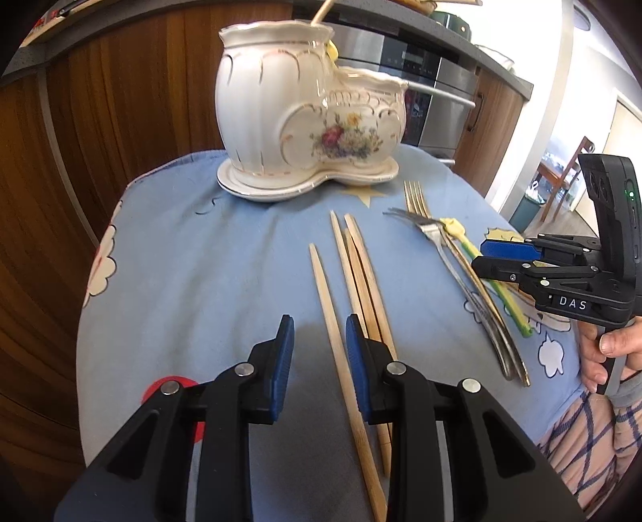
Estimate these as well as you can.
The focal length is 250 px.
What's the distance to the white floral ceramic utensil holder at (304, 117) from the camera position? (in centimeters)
14.6 cm
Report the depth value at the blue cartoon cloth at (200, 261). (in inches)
6.0 in
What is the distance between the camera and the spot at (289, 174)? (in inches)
7.4 in
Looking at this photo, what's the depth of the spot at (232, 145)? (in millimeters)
163 mm
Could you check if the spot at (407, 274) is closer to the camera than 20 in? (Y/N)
Y
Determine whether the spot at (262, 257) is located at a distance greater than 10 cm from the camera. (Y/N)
Y
